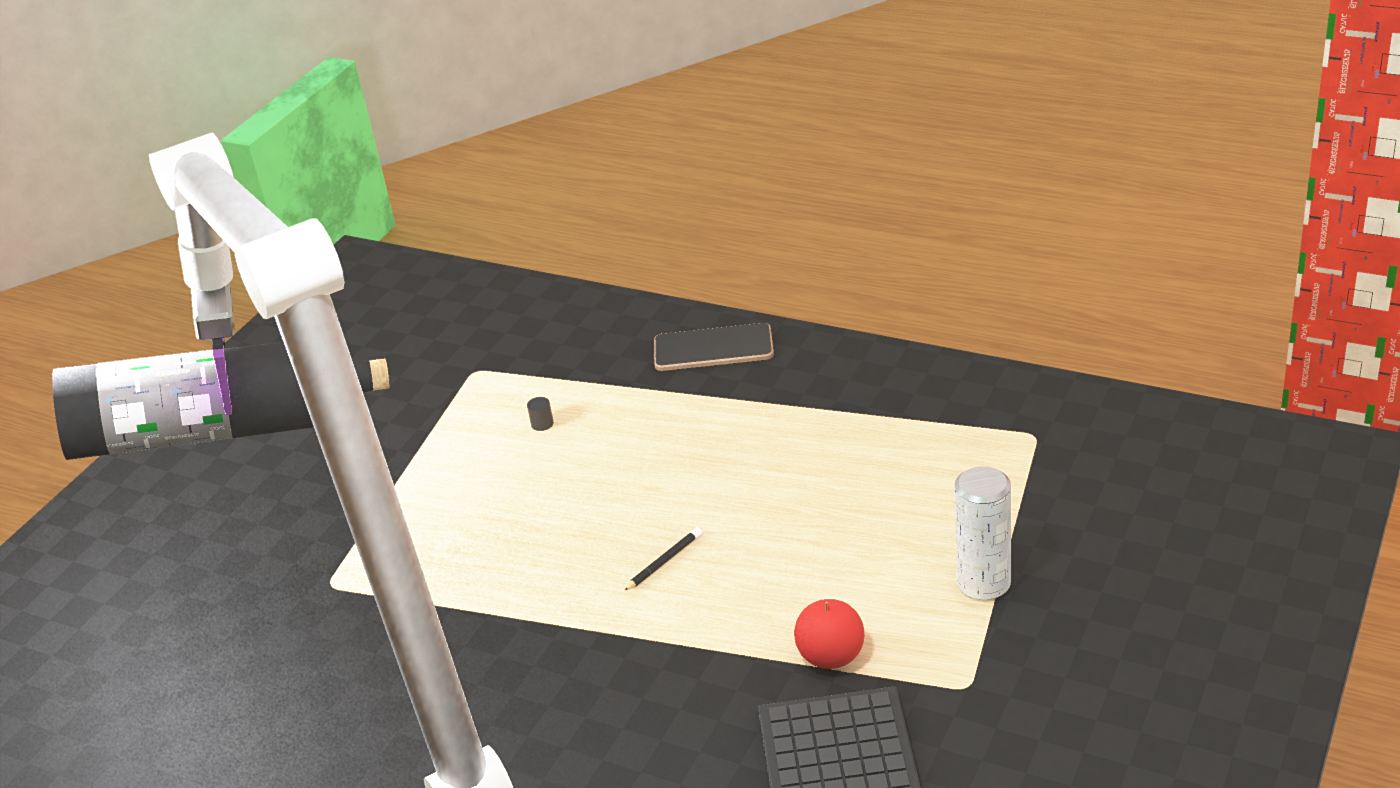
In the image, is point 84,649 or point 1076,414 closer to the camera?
point 84,649

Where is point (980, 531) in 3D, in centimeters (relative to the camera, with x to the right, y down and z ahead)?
(26.6, 13.1, 165.6)

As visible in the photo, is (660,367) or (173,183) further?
(660,367)

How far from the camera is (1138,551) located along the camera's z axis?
1.747 m

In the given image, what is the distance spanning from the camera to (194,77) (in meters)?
3.860

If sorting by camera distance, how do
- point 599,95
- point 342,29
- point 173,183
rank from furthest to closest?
point 599,95 → point 342,29 → point 173,183

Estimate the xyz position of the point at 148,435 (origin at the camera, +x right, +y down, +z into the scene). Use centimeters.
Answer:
(-52.5, 4.0, 166.0)

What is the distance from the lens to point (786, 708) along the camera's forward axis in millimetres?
1612

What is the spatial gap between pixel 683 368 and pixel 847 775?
0.664m

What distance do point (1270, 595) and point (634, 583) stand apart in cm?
62.4

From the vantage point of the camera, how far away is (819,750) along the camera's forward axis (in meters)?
1.564

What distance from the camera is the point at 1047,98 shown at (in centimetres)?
410.0

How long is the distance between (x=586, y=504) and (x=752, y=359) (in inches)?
11.83

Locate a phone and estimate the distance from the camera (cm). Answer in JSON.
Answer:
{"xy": [713, 346], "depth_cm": 208.9}

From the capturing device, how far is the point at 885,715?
158.9 cm

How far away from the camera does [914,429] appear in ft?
6.354

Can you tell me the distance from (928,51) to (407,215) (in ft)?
4.488

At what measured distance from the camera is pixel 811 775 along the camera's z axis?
1543 mm

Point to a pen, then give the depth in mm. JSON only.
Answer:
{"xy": [664, 558], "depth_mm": 1800}
